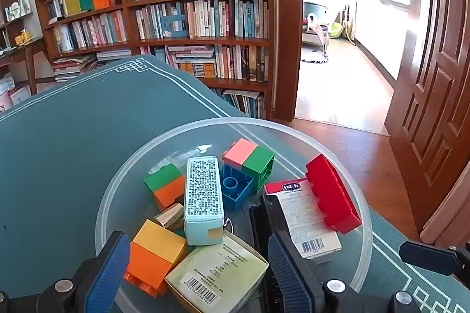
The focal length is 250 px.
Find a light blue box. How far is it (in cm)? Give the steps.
Location: (204, 199)
Opposite edges: (184, 201), (222, 200)
Size in pixels = sqrt((222 - 184)^2 + (201 - 200)^2) = 38 px
Real size: about 2.3 cm
Depth = focal length * real size / size in pixels = 250 * 2.3 / 38 = 15.1 cm
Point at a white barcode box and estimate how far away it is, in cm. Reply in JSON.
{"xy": [304, 220], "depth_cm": 18.1}
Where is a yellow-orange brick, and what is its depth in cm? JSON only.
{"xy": [156, 255], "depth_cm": 15.2}
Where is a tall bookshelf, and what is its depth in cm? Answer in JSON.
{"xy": [202, 14], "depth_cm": 113.9}
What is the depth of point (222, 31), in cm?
117.5
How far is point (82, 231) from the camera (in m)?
0.220
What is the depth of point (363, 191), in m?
1.091
